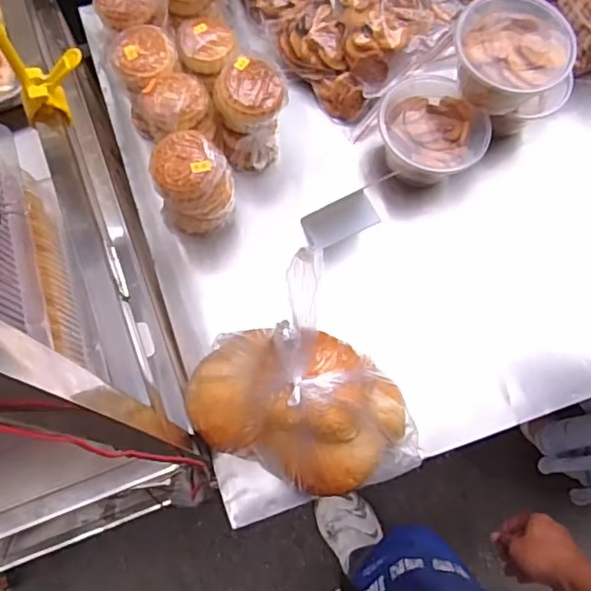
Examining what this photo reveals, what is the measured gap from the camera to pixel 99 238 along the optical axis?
0.519 meters

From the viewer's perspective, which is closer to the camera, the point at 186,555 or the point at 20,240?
the point at 20,240

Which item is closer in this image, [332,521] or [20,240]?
[20,240]

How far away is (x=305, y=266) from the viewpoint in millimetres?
531

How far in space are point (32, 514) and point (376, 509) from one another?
0.892 m

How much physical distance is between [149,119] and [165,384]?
1.083 feet

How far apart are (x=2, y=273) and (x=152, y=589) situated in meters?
1.054

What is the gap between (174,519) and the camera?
1.358 metres

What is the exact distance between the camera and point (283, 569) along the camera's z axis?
1.338 metres

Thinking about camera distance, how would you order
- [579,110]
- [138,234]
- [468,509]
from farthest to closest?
[468,509], [579,110], [138,234]

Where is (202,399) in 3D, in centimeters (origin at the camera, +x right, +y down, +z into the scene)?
(-9.9, 11.0, 63.6)

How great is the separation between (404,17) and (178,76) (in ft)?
1.030

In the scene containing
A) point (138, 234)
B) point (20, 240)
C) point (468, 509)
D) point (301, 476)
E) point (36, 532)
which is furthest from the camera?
point (468, 509)

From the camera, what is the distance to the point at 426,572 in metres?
0.647

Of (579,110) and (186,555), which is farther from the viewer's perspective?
(186,555)

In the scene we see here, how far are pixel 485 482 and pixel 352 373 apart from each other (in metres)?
0.939

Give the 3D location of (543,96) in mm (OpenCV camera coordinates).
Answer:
(329, -264, 796)

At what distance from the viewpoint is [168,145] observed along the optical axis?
2.235 ft

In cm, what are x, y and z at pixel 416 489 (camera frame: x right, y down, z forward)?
(28.1, 45.0, 139.0)

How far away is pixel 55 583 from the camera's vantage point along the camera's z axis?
4.305 ft

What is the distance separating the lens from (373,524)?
1.311 metres

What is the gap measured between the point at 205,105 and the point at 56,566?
1.101m

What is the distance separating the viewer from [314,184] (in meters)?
0.887
